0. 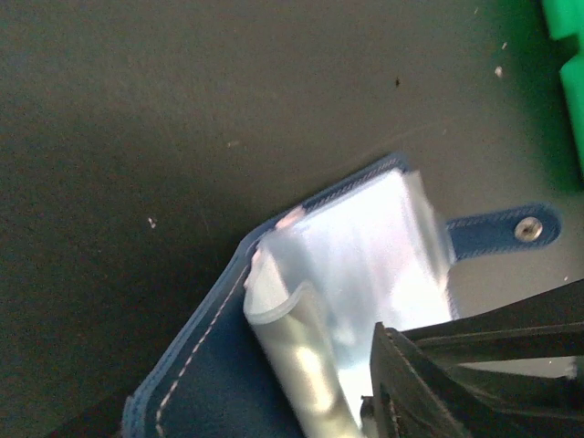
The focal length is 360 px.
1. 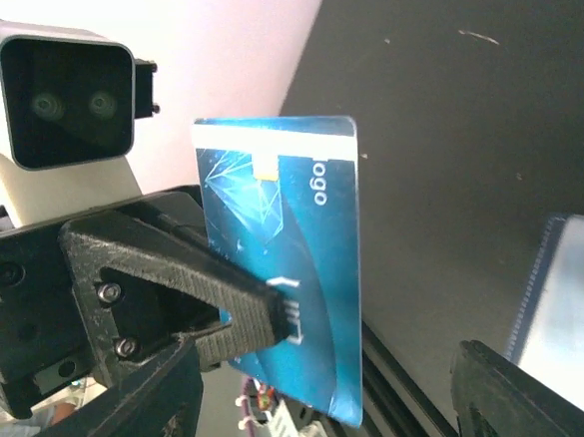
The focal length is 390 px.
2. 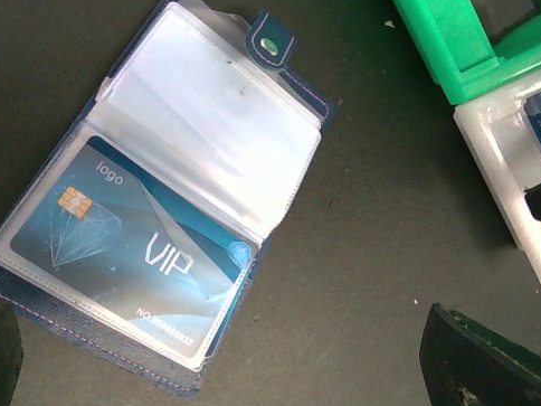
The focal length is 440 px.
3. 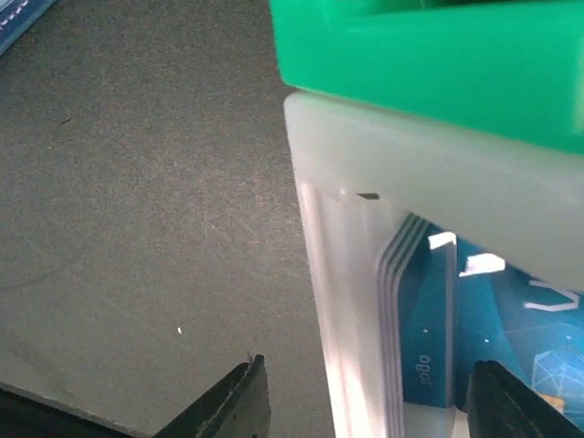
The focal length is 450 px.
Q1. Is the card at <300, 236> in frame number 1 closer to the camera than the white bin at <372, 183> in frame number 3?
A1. No.

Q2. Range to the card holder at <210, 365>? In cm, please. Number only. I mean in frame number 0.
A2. 8.7

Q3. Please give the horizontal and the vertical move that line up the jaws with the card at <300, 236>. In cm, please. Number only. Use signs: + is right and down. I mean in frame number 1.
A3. [-0.7, -2.6]

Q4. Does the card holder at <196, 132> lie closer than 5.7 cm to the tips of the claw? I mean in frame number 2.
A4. No.

